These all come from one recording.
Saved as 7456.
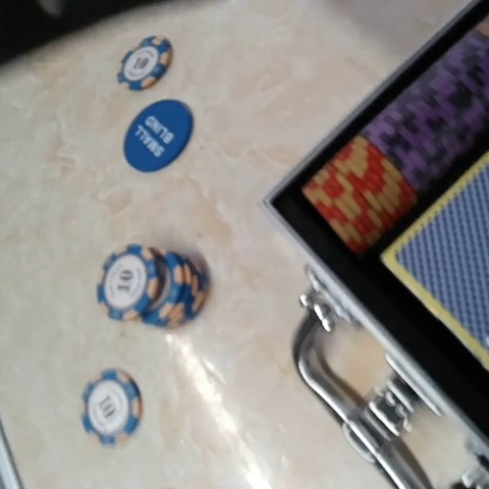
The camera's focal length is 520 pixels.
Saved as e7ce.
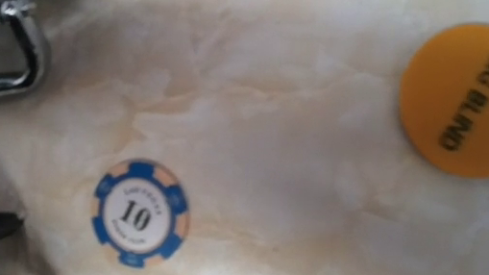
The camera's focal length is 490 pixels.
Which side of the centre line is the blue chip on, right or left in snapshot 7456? left
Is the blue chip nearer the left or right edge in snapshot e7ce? left
